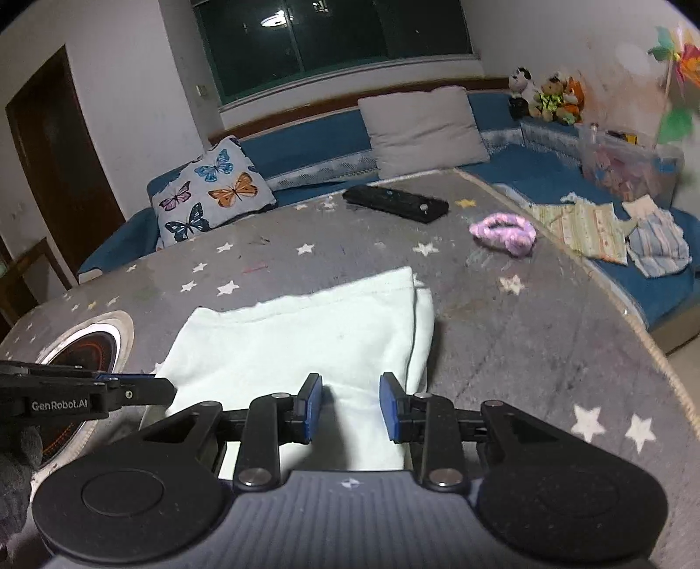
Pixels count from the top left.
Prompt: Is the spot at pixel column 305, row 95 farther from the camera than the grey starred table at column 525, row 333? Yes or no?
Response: Yes

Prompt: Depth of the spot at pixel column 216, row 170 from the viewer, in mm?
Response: 1477 mm

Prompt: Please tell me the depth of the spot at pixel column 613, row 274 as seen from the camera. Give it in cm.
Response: 62.5 cm

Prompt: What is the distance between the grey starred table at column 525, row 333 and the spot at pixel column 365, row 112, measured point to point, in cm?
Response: 161.6 cm

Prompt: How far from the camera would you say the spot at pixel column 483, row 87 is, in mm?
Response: 1715 mm

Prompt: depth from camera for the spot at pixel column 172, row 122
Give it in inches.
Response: 61.9 in

